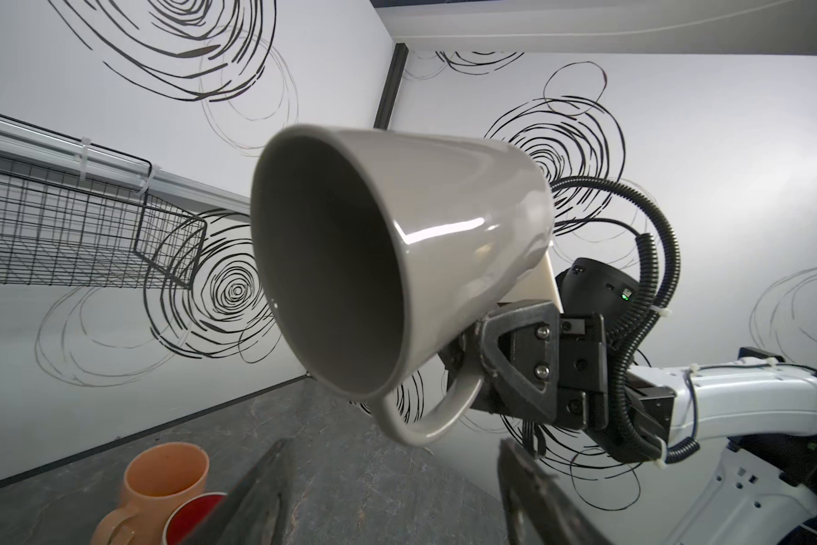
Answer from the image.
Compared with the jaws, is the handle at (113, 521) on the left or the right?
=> left
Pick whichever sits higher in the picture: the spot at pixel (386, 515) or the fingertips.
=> the fingertips
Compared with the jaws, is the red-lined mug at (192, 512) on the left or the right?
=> left
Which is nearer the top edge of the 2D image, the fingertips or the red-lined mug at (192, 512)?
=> the fingertips
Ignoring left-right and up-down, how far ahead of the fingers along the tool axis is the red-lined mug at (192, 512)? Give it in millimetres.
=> 151 mm
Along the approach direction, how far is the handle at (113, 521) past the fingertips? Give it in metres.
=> 0.120 m
